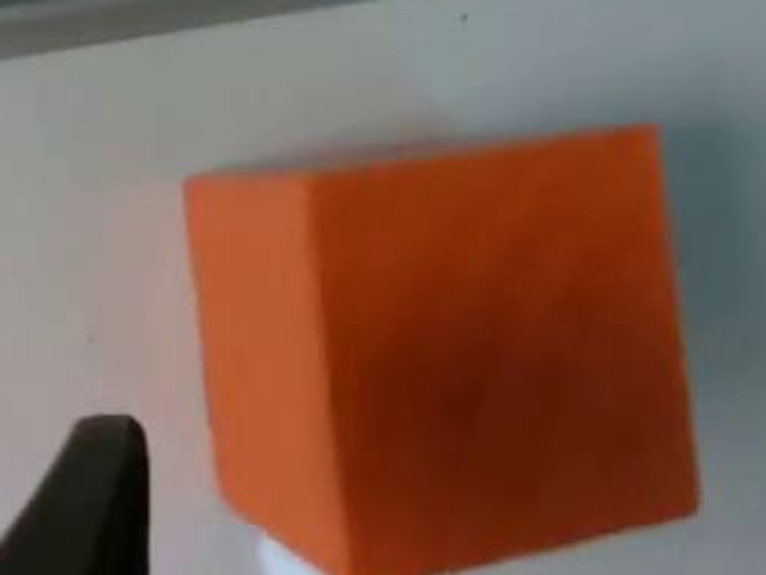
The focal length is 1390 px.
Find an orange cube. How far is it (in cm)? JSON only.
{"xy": [443, 347], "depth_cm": 17.1}
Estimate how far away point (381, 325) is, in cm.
16.9
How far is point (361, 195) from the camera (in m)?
0.170
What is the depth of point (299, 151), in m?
0.225
